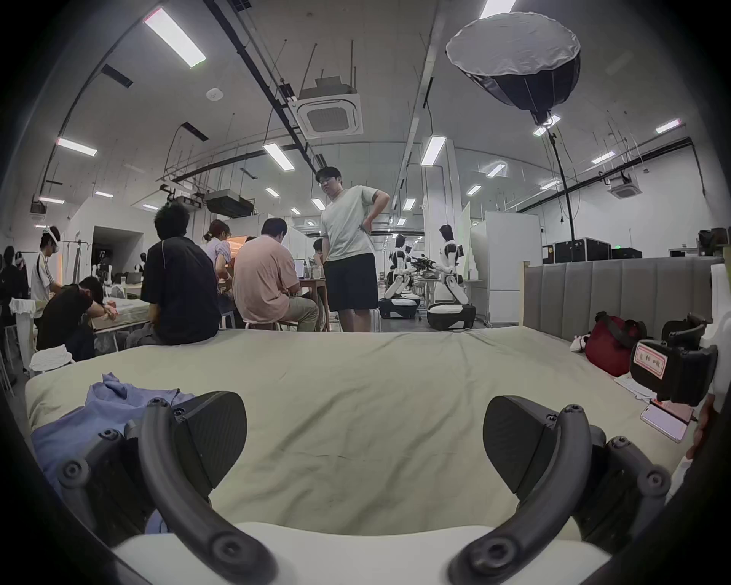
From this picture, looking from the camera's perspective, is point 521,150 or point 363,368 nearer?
point 363,368

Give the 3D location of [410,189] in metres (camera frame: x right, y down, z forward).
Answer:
(1.498, -3.507, 6.732)

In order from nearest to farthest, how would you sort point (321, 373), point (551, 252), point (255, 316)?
point (321, 373) → point (255, 316) → point (551, 252)

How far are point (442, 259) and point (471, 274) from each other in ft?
2.632

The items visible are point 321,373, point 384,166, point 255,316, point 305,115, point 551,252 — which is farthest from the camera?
point 384,166

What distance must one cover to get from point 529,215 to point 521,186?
5.015 metres

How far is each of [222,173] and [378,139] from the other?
513.0 centimetres

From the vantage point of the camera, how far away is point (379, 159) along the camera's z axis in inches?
239.01

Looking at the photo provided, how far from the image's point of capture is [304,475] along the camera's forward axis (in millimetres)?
222

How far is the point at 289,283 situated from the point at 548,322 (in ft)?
5.423

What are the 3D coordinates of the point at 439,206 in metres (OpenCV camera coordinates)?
(2.061, -2.431, 5.590)

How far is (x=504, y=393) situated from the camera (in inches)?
16.36

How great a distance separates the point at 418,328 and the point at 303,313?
198.6 centimetres

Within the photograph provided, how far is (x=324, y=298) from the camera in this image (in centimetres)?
260.1

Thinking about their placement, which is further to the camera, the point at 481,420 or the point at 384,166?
the point at 384,166

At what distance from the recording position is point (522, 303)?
104.6 centimetres

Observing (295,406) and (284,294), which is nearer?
(295,406)

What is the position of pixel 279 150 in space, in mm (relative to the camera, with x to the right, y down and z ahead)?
(-1746, -2879, 3528)

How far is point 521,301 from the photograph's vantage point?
1.052 metres

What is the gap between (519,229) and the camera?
2.684m

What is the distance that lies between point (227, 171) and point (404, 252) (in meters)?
6.391

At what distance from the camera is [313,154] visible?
15.860 feet

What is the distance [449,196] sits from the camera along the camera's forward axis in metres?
5.508
